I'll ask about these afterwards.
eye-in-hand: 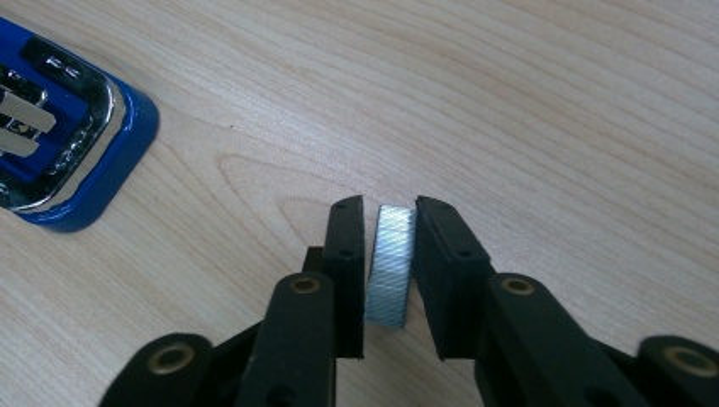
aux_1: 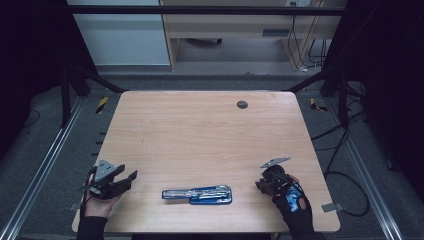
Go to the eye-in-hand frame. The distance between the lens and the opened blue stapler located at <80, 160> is 0.12 m.
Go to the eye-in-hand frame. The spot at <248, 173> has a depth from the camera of 0.13 m.
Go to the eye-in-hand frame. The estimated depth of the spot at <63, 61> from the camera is 0.12 m.
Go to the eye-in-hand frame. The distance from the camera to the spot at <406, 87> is 0.13 m.
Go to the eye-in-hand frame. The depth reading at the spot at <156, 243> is 0.12 m.
